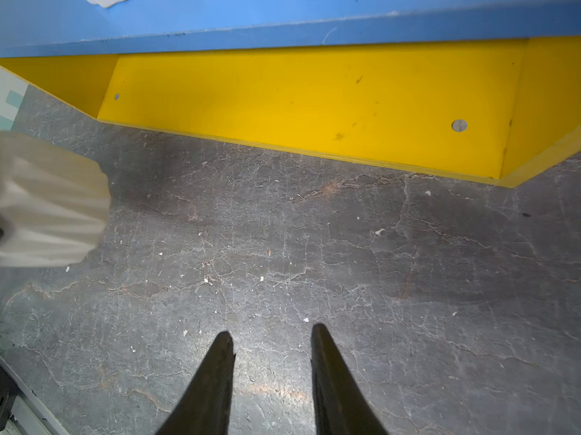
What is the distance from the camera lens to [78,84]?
1.037ft

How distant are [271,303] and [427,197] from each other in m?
0.159

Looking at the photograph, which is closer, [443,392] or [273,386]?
[443,392]

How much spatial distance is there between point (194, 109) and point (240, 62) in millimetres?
76

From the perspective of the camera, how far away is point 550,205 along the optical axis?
189 mm

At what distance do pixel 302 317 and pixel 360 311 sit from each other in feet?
0.163

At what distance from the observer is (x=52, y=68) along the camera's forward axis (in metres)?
0.285

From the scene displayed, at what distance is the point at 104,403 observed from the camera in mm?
265

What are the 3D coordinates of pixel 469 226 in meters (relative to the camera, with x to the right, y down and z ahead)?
(0.133, 0.006, 0.200)

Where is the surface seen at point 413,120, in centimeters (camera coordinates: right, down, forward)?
(10.2, -7.6, 21.5)

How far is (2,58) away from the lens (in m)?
0.242

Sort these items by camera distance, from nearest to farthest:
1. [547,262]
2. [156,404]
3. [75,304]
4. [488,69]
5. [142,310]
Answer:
[547,262], [488,69], [156,404], [142,310], [75,304]

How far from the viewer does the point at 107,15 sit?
15.5 centimetres

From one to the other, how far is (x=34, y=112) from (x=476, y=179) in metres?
0.709

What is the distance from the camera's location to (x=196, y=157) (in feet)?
0.947

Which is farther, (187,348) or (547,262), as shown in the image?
(187,348)

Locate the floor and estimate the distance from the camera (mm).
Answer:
(300,246), 233 mm

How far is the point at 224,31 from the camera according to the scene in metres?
0.118
